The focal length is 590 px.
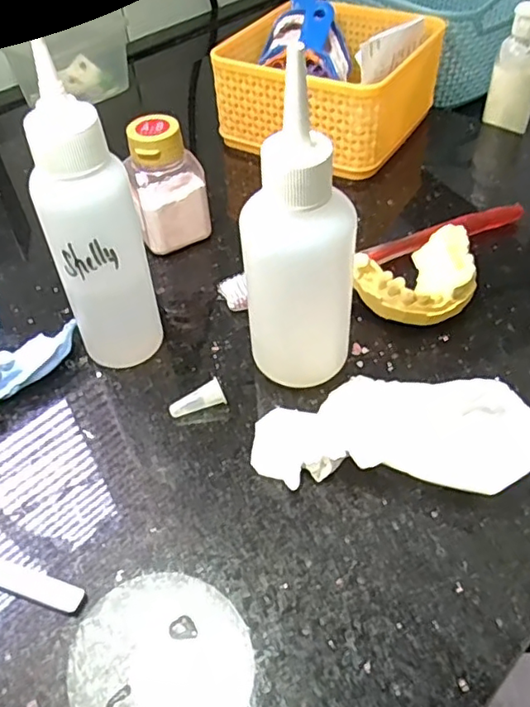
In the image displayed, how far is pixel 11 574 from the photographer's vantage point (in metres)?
0.23

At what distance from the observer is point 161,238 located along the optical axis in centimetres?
34.5

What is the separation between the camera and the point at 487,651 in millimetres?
202

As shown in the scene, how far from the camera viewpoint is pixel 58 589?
0.725 feet

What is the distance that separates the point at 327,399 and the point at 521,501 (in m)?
0.09

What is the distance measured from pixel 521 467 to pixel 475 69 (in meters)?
0.36

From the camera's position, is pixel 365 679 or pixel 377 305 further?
pixel 377 305

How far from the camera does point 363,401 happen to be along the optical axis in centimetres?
26.7

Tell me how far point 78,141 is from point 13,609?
176mm

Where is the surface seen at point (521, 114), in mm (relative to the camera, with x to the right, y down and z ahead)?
(190, -177, 438)

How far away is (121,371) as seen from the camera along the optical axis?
29.7 cm

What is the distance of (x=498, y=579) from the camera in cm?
21.9

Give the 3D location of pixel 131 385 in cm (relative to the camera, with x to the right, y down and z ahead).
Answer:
(-6.6, 1.6, 29.0)

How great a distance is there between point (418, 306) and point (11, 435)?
20.4cm

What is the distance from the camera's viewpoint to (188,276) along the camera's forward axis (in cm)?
34.3

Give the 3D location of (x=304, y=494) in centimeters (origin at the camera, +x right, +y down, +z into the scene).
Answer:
(1.6, 5.8, 24.5)

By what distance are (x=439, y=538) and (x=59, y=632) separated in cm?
14.6

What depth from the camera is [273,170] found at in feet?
0.70

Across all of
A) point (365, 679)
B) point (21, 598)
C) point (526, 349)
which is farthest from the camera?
point (526, 349)

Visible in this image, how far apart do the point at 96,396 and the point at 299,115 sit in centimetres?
16.3

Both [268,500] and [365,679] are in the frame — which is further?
[268,500]

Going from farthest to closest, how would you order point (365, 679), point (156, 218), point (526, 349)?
1. point (156, 218)
2. point (526, 349)
3. point (365, 679)
